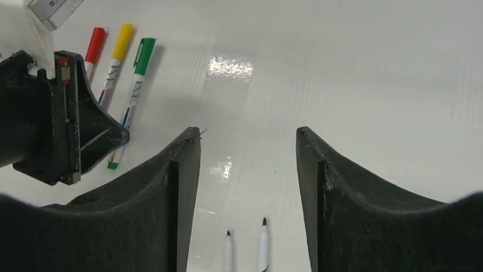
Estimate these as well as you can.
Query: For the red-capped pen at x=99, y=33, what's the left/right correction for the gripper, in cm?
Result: left by 16.9
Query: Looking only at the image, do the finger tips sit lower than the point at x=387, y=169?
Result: no
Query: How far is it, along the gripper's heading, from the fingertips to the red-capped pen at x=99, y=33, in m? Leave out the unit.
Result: 0.216
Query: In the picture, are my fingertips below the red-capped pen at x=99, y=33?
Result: yes
